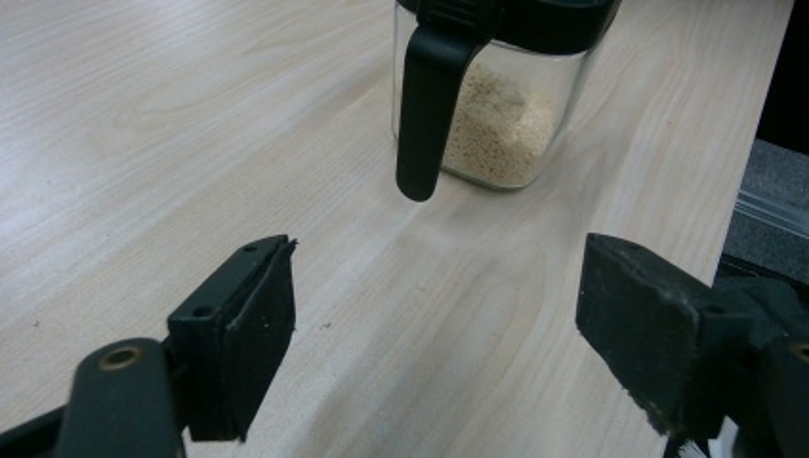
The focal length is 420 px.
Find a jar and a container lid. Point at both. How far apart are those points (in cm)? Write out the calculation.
Jar: at (483, 88), depth ~ 14.7 cm
Container lid: at (558, 27), depth ~ 11.9 cm
Difference in the image plane ~ 1.8 cm
Depth difference = 14.7 - 11.9 = 2.8 cm
Total distance = sqrt(difference in the image plane**2 + depth difference**2) = sqrt(1.8**2 + 2.8**2) = 3.3 cm
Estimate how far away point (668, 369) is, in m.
0.07
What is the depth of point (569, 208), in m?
0.18
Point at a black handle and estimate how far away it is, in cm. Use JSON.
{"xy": [453, 33], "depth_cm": 11.9}
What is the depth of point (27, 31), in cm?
24.4
